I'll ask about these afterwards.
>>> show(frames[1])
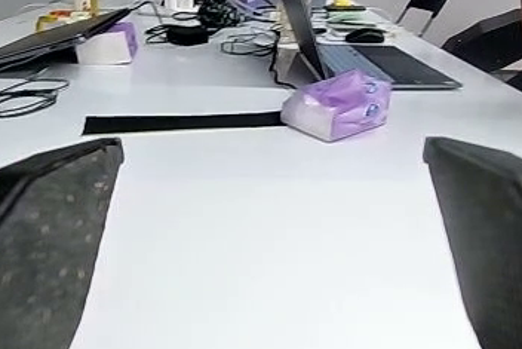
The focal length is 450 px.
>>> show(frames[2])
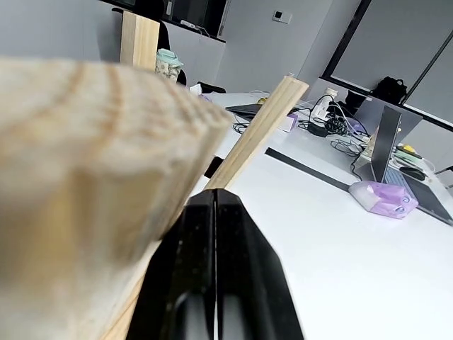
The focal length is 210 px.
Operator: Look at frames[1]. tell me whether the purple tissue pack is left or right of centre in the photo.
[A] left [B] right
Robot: B
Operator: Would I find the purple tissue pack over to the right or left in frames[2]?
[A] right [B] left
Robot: A
